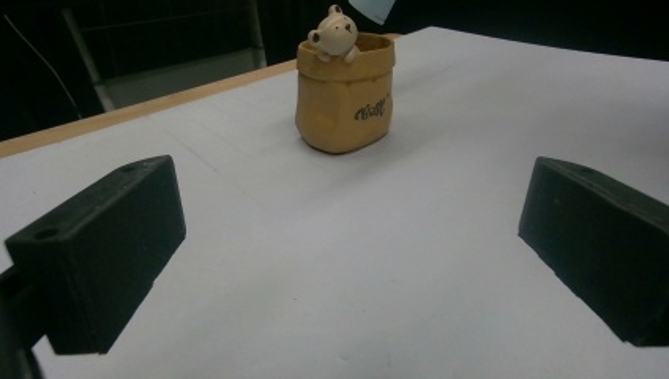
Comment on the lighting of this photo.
The lighting is dim, with a dark background behind the pale work surface.

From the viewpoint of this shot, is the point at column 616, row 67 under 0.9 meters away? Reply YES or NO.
YES

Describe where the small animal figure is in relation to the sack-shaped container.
The small animal figure is peeking over the rim of the sack-shaped container.

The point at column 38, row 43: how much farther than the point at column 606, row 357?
approximately 1.076 meters

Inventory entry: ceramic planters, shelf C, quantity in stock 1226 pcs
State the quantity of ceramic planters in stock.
1226 pcs

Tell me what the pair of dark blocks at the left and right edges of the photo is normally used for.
gripping and holding objects

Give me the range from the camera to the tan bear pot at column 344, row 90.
approximately 0.249 meters

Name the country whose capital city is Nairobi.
Kenya

